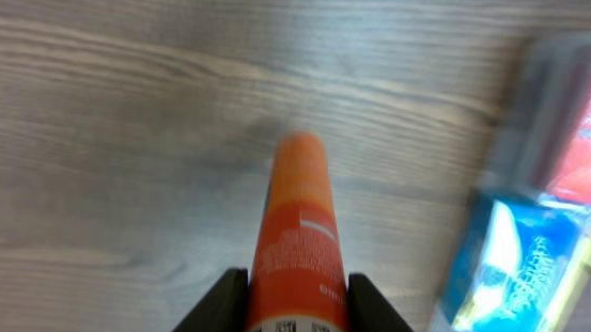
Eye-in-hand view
Say the depth of point (x=475, y=123).
roughly 25.2 cm
Estimate how far from the lens point (x=479, y=18) is.
roughly 22.8 cm
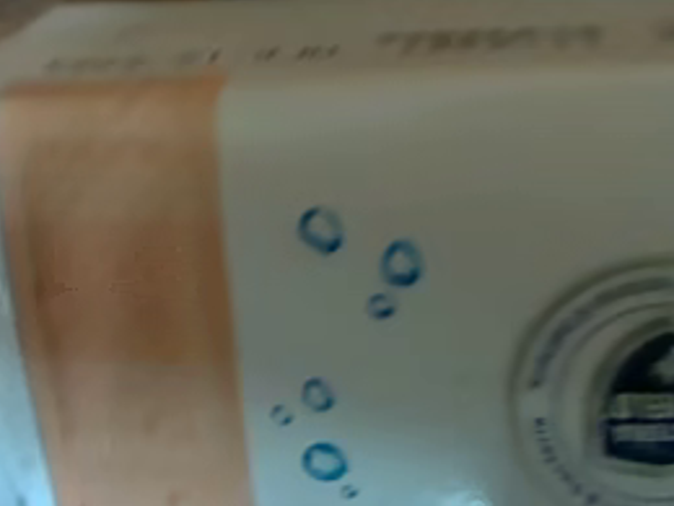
Say the depth of point (x=480, y=16).
roughly 7.5 cm
Estimate how far from the lens point (x=123, y=312) is.
roughly 6.8 cm
